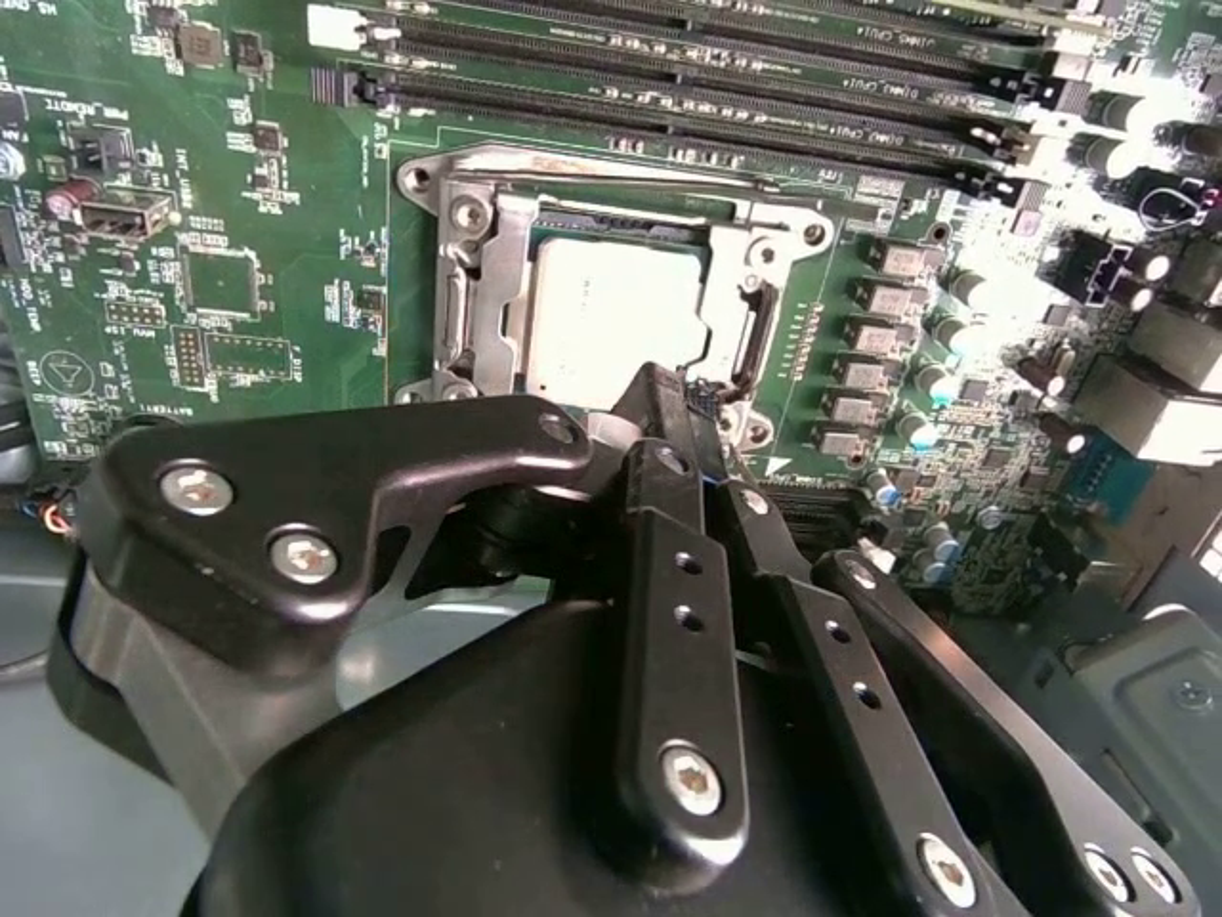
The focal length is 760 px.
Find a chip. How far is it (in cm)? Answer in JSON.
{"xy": [608, 316], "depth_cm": 18.1}
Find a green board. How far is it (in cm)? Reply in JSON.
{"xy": [251, 287], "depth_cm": 17.9}
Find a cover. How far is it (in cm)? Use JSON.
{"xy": [726, 291], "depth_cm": 18.1}
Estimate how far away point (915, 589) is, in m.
0.249
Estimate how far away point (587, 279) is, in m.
0.176
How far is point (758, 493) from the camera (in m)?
0.129
